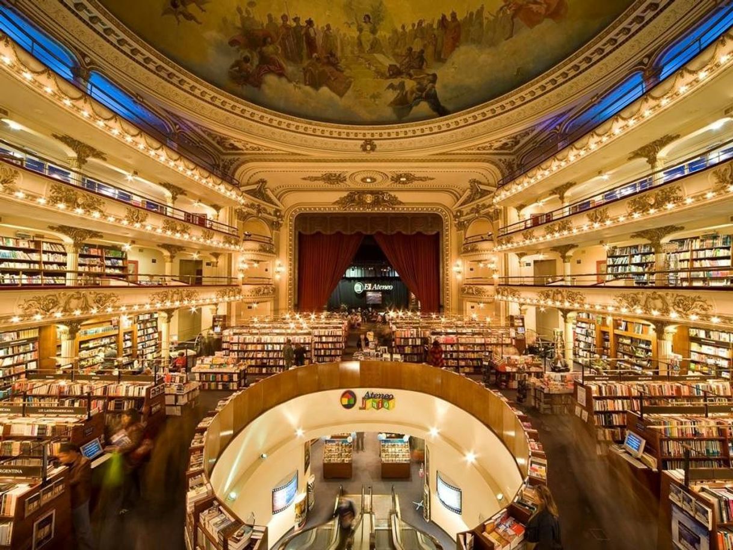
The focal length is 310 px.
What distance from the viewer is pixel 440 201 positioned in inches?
602

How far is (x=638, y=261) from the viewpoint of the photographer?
8734 millimetres

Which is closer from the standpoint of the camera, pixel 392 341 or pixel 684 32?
pixel 684 32

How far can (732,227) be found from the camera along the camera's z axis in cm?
661

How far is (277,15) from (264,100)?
2370 millimetres

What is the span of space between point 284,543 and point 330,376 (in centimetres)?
390

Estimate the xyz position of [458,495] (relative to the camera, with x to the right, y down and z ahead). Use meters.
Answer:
(2.19, 5.27, 7.36)

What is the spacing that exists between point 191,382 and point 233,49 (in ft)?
30.5

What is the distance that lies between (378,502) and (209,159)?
1259 centimetres

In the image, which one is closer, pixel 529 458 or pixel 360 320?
pixel 529 458

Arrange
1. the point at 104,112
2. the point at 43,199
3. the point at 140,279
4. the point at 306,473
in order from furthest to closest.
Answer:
the point at 140,279, the point at 306,473, the point at 104,112, the point at 43,199

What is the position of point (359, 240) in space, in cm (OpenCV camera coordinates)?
(-37, -183, 1630)

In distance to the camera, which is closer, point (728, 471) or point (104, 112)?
point (728, 471)

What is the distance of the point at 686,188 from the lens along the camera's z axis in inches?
215

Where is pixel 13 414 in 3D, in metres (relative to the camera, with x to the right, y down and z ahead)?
(-5.30, 2.10, 4.62)

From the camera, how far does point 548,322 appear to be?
13461 millimetres

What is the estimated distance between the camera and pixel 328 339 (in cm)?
1051

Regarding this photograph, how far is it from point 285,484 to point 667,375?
8540mm

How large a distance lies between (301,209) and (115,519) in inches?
521

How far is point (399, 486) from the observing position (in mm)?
9195

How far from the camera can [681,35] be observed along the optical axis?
6508mm

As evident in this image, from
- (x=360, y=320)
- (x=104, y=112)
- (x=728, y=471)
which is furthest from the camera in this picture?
(x=360, y=320)

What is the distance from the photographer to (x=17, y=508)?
9.65ft
